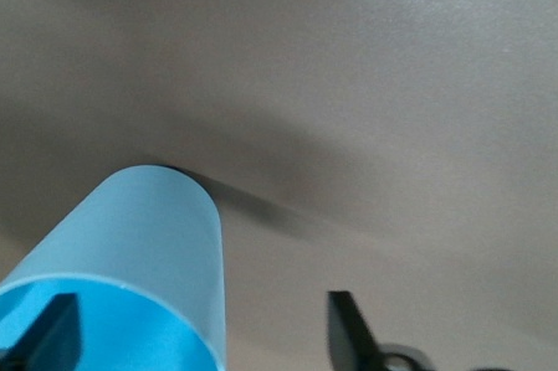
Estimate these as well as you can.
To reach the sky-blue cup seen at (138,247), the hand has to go left.
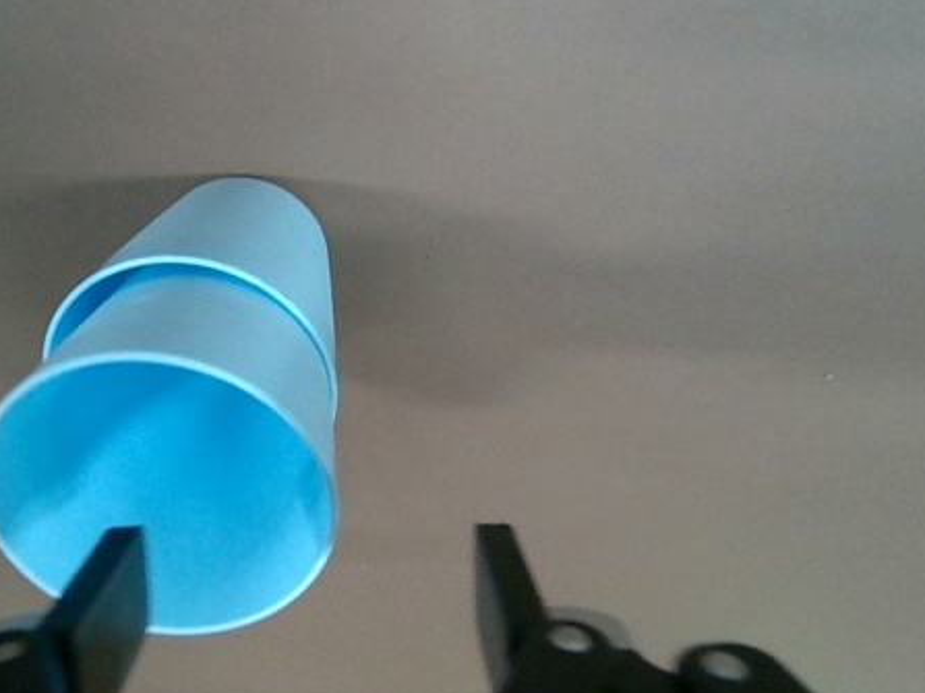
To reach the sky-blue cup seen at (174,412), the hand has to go left.
